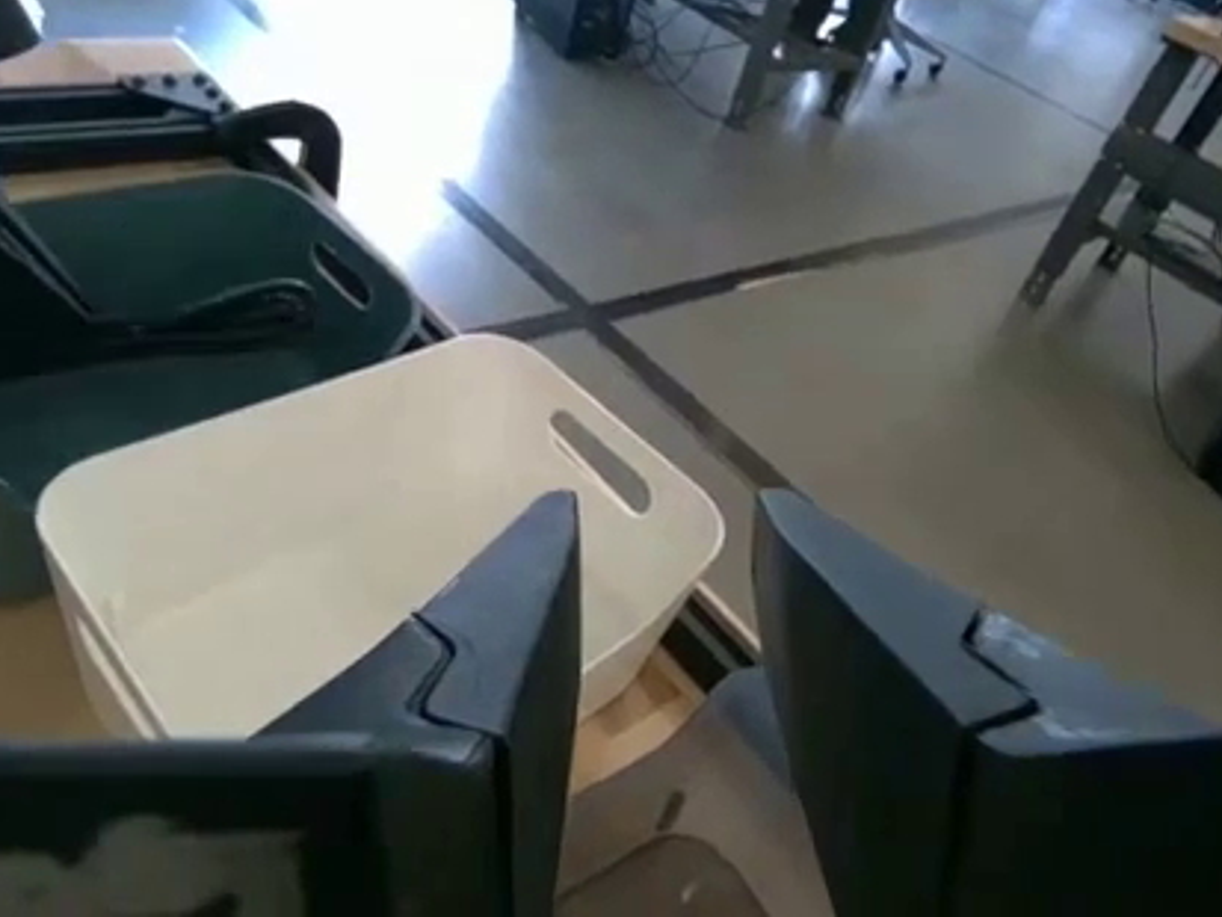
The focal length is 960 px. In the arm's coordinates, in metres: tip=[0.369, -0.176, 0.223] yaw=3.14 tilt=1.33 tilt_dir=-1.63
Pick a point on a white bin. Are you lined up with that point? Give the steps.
White bin: at (335, 519)
Where the gripper would land, going straight down: below the image
Offset right in the image ≈ -0.072 m
Offset up in the image ≈ 0.203 m
Image right, in the arm's axes = (cos(yaw), sin(yaw)) = (cos(3.14), sin(3.14)) = (-1.000, 0.002)
Image up, in the arm's axes = (-sin(yaw), cos(yaw)) = (-0.002, -1.000)
Move = offset right × image right + offset up × image up = -0.072 × (-1.000, 0.002) + 0.203 × (-0.002, -1.000) = (0.072, -0.203) m
Target = tip + move = (0.369, -0.176) + (0.072, -0.203) = (0.441, -0.379) m
Length of the move = √(0.072² + (-0.203)²) = 0.215 m
Lined up (within 0.02 m)? 0.215 ≥ 0.02, so no
